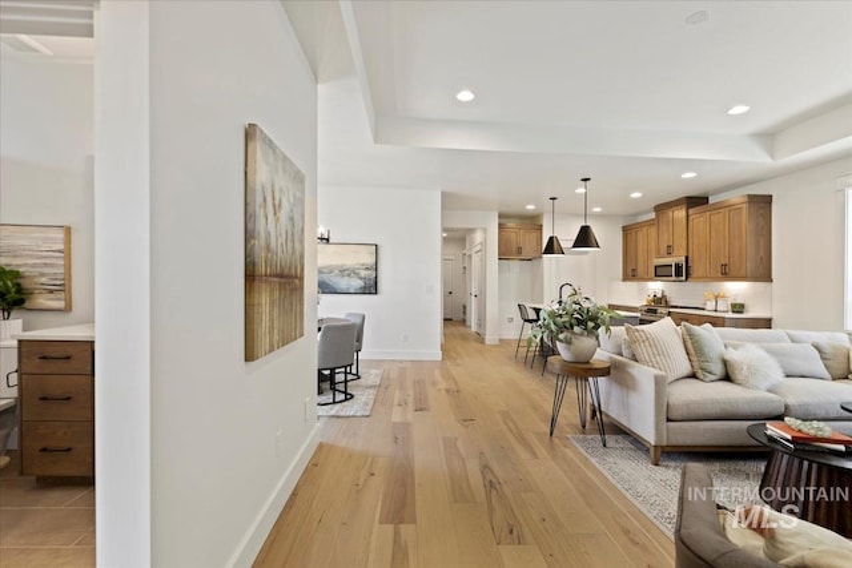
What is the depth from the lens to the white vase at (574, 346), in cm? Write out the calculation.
Edge pixels: (556, 346), (598, 346)
Physical size across the line of sight ~ 32.0 cm
Apparent size = 598 - 556 = 42 px
Focal length ~ 370 px
Depth = focal length * physical size / apparent size = 370 * 32.0 / 42 = 281.9 cm
